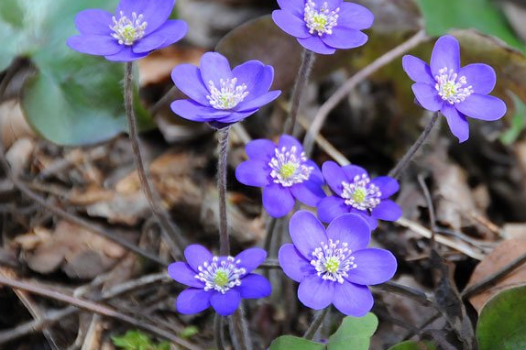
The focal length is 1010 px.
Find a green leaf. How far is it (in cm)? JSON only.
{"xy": [49, 24], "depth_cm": 30.2}
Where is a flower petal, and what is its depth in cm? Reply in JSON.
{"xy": [196, 111], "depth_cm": 21.9}
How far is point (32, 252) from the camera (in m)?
0.287
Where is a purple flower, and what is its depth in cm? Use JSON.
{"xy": [128, 27], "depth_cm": 23.2}
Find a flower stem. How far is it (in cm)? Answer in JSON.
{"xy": [143, 177], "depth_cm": 24.9}
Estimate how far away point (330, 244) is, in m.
0.224
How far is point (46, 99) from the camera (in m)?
0.290
